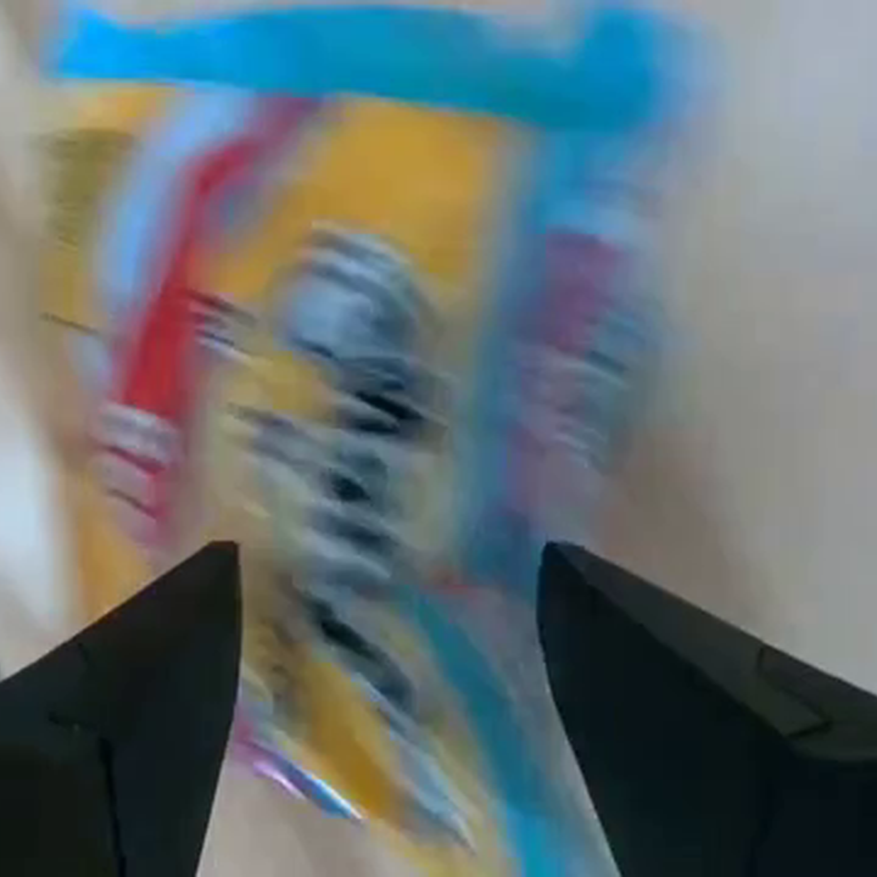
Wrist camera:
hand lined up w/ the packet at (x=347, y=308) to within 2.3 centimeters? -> No.
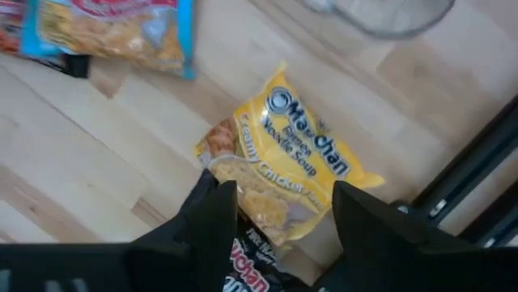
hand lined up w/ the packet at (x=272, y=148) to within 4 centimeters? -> Yes.
